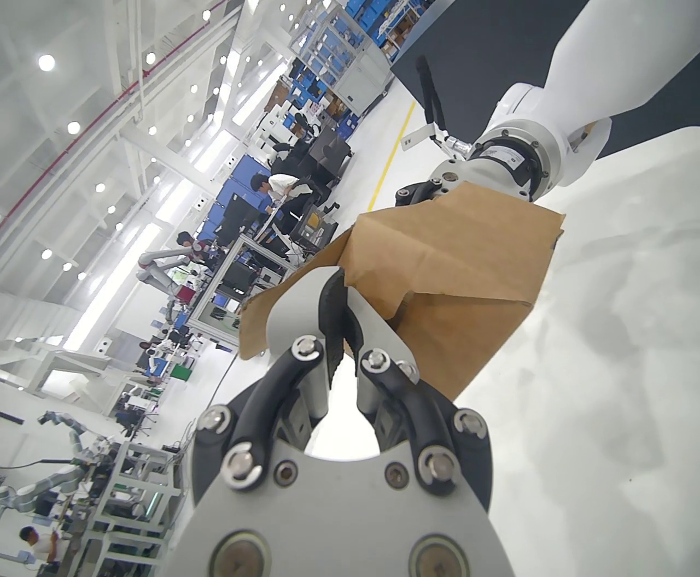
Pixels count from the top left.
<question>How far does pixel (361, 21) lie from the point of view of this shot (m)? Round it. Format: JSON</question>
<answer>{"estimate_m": 4.62}</answer>
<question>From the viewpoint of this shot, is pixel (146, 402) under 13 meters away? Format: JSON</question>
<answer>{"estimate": true}</answer>
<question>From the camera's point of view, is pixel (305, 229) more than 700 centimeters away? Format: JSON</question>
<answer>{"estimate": false}</answer>
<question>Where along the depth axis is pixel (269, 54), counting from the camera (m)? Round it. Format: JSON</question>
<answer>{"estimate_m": 7.02}</answer>
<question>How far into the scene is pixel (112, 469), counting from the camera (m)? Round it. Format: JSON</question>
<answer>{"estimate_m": 2.69}</answer>
